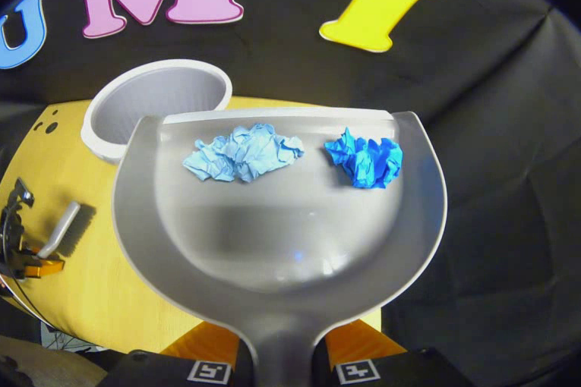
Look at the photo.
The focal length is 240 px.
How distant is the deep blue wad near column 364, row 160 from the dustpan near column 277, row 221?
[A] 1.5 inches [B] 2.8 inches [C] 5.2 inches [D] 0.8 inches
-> B
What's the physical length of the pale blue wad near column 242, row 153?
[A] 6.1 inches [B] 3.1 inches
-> B
